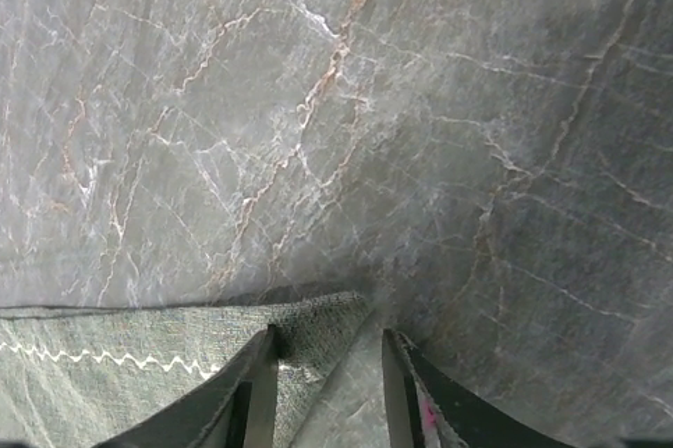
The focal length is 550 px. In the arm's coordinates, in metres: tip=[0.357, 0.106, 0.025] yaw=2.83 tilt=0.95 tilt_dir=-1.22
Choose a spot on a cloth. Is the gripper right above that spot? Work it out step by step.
Cloth: pixel (52, 379)
Spot straight below the gripper: (360, 334)
Error right in the picture ≈ -0.222 m
Error up in the picture ≈ -0.067 m
Picture right, in the arm's axes = (cos(yaw), sin(yaw)) = (cos(2.83), sin(2.83)) = (-0.952, 0.307)
Picture up, in the arm's axes = (-sin(yaw), cos(yaw)) = (-0.307, -0.952)
Move = error right × picture right + error up × picture up = -0.222 × (-0.952, 0.307) + (-0.067) × (-0.307, -0.952) = (0.232, -0.004) m
New position = tip + move = (0.357, 0.106) + (0.232, -0.004) = (0.589, 0.102) m
Distance to move = √(0.232² + (-0.004)²) = 0.232 m
Lined up (within 0.02 m)? 0.232 ≥ 0.02, so no
